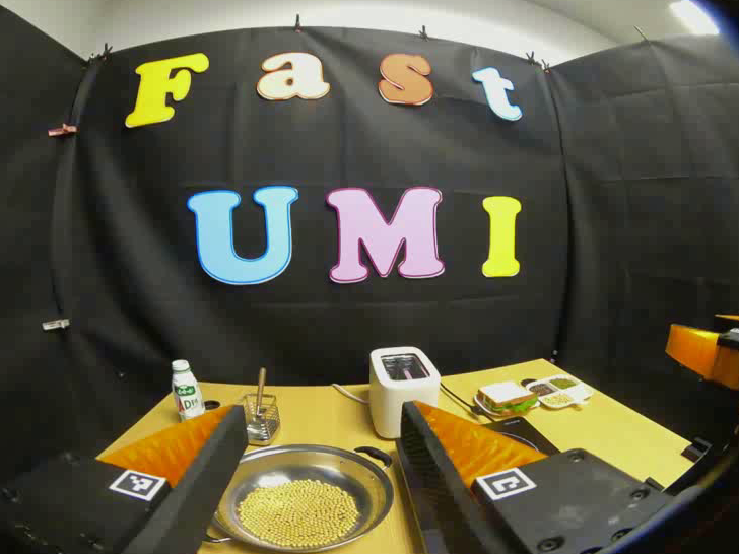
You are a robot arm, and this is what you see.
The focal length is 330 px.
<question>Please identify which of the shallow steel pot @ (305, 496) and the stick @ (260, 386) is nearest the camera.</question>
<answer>the shallow steel pot</answer>
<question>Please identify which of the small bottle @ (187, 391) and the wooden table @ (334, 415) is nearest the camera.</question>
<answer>the small bottle</answer>
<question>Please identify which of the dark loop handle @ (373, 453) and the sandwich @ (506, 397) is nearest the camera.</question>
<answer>the dark loop handle</answer>
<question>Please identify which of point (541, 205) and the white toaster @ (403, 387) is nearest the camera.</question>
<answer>the white toaster @ (403, 387)</answer>
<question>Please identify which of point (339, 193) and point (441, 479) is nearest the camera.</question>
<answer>point (441, 479)</answer>
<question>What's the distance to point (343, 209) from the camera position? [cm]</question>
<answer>~94.2 cm</answer>
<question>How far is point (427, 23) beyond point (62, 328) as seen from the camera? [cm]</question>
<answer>~20.6 cm</answer>
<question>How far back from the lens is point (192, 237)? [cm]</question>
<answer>~87.7 cm</answer>
